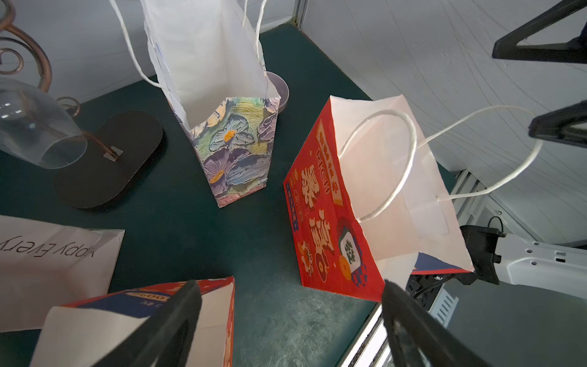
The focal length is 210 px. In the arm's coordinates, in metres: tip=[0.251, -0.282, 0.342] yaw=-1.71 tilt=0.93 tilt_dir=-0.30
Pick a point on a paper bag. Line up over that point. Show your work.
Paper bag: at (351, 254)
Spot straight below the gripper: (254, 284)
Error right in the picture ≈ 0.086 m
Error up in the picture ≈ 0.028 m
Picture right, in the arm's axes = (cos(yaw), sin(yaw)) = (cos(-1.71), sin(-1.71)) = (-0.139, -0.990)
Picture up, in the arm's axes = (-sin(yaw), cos(yaw)) = (0.990, -0.139)
Move = error right * picture right + error up * picture up = 0.086 * (-0.139, -0.990) + 0.028 * (0.990, -0.139) = (0.016, -0.089) m
Goal = tip + move = (0.251, -0.282) + (0.016, -0.089) = (0.267, -0.371) m
Length of the move = sqrt(0.016^2 + (-0.089)^2) = 0.090 m
Lined up before the move (within 0.02 m)? 0.090 >= 0.02, so no
